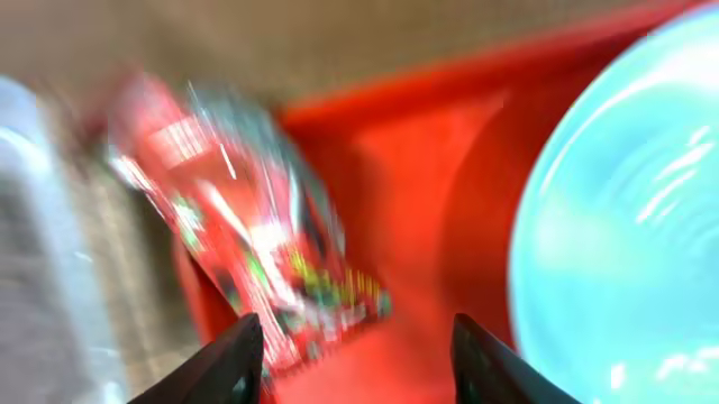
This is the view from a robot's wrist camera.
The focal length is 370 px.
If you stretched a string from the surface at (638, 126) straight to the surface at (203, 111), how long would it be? 158 mm
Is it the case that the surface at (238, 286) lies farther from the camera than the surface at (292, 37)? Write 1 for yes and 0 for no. 0
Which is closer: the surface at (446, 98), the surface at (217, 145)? the surface at (217, 145)
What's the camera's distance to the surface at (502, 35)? 144 mm
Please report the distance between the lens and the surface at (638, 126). 139 mm
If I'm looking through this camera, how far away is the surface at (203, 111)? 110 mm
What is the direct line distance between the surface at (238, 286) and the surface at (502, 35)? 137 mm
